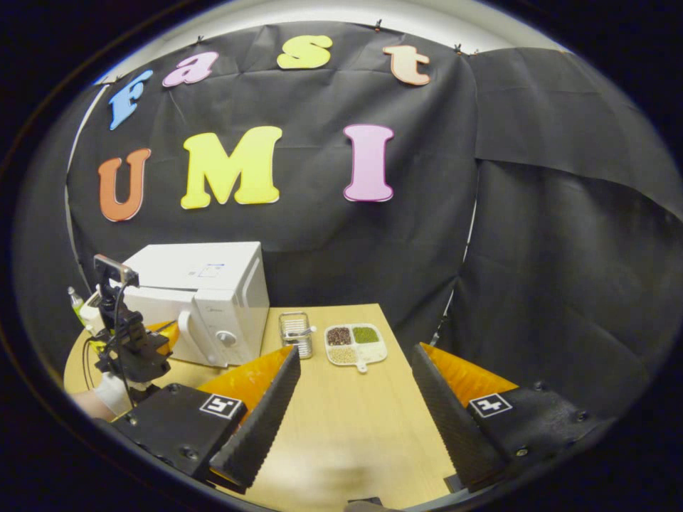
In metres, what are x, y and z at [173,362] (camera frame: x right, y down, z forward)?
(-0.450, 0.315, 0.419)

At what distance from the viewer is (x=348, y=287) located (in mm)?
883

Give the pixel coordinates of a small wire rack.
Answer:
[297, 333]

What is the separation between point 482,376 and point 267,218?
2.484 ft

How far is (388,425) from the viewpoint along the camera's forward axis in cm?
32.9

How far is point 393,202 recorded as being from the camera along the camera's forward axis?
30.51 inches

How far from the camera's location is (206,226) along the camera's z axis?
69.7 centimetres

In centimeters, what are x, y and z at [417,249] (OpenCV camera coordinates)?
(29.6, -3.1, 85.6)

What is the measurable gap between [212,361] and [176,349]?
11.1 cm

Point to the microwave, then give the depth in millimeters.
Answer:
(203,299), 364 millimeters

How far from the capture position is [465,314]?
889mm

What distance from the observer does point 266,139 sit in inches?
25.21

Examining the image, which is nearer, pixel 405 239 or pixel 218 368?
pixel 218 368

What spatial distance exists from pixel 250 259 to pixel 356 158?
0.494 m

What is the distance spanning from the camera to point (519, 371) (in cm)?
53.2

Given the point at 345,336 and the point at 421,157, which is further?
the point at 421,157

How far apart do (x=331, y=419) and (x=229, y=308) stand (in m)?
0.323

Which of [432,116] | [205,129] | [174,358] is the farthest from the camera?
[432,116]

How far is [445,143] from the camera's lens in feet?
2.315
